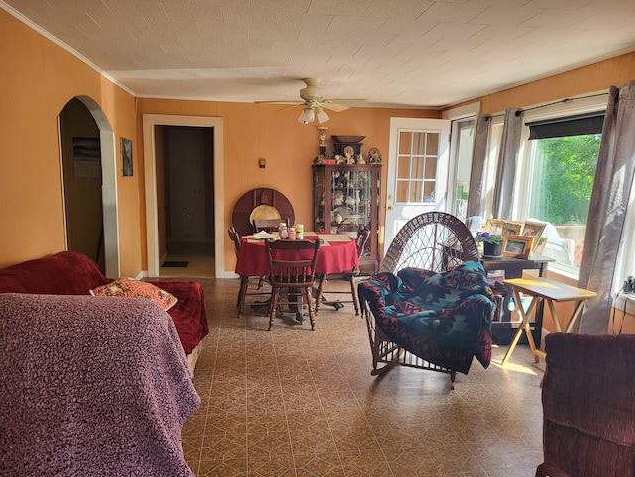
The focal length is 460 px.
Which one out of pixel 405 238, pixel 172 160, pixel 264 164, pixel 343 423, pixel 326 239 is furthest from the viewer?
pixel 172 160

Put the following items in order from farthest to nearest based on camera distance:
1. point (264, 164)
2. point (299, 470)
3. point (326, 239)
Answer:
1. point (264, 164)
2. point (326, 239)
3. point (299, 470)

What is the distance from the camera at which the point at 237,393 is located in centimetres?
302

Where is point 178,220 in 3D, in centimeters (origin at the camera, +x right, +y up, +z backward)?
(-265, 35, -876)

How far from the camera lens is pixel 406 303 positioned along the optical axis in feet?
11.3

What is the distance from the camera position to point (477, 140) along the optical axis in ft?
16.8

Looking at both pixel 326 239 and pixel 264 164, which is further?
pixel 264 164

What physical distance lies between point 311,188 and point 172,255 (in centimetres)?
289

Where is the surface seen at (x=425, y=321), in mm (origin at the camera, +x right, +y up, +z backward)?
(715, -553, -3050)

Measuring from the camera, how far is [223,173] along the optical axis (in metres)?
6.09

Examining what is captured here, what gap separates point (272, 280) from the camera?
4.15 metres

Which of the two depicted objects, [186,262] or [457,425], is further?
[186,262]

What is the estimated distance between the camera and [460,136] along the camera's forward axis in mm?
6194

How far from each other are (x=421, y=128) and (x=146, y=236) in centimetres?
386

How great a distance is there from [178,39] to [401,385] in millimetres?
2890

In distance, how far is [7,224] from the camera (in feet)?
8.99

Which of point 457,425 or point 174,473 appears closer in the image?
point 174,473

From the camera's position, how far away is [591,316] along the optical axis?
3.43 m

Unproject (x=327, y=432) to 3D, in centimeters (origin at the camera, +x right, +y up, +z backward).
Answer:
(6, -110, -260)

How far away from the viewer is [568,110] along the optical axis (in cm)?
391

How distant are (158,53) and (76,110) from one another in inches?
77.2

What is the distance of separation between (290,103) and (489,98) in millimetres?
2326

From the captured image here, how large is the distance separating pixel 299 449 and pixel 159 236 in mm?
5110
